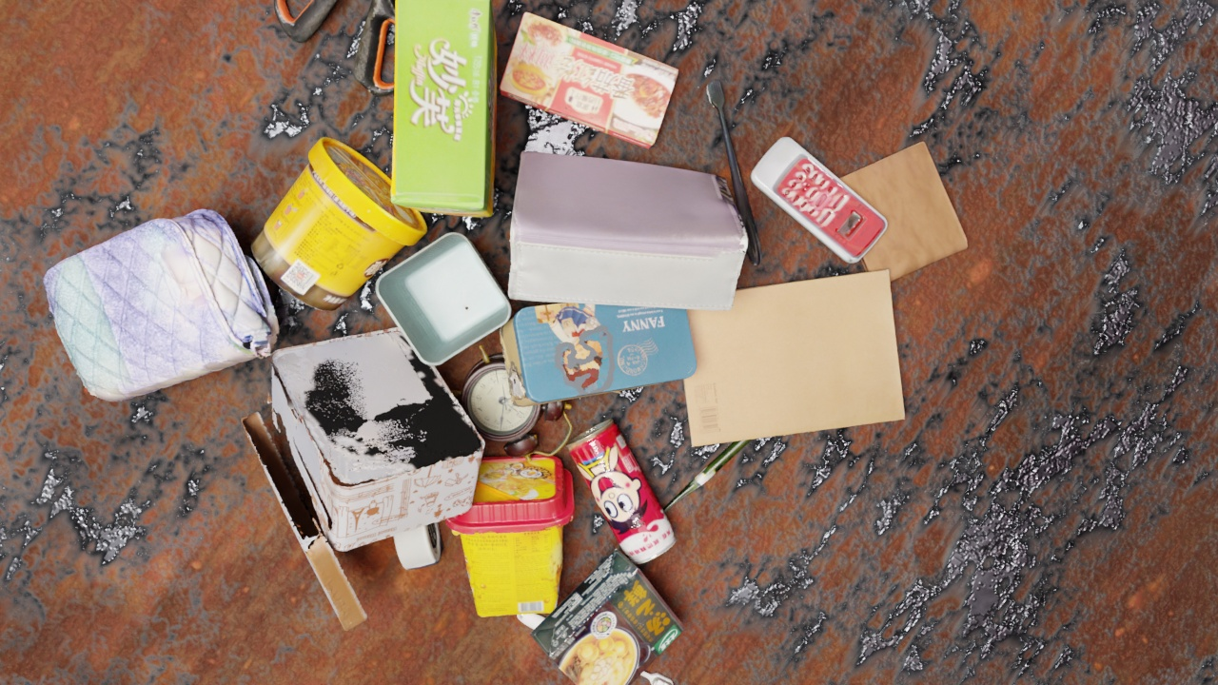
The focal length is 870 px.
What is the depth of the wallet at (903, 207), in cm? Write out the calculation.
Endpoints: (876, 161), (923, 267)
Actual size ≈ 11.3 cm
Apparent size = √((923 − 876)² + (267 − 161)²) = 116 px
Depth = focal length × actual size / apparent size = 870 × 11.3 / 116 = 84.8 cm
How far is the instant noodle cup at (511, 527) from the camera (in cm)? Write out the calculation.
Endpoints: (508, 456), (508, 615)
Actual size ≈ 15.0 cm
Apparent size = 615 − 456 = 159 px
Depth = focal length × actual size / apparent size = 870 × 15.0 / 159 = 82.1 cm
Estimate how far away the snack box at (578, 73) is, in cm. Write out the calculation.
Endpoints: (510, 51), (666, 110)
Actual size ≈ 15.5 cm
Apparent size = √((666 − 510)² + (110 − 51)²) = 167 px
Depth = focal length × actual size / apparent size = 870 × 15.5 / 167 = 80.7 cm
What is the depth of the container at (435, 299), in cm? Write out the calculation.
Endpoints: (415, 253), (474, 344)
Actual size ≈ 9.8 cm
Apparent size = √((474 − 415)² + (344 − 253)²) = 108 px
Depth = focal length × actual size / apparent size = 870 × 9.8 / 108 = 78.9 cm
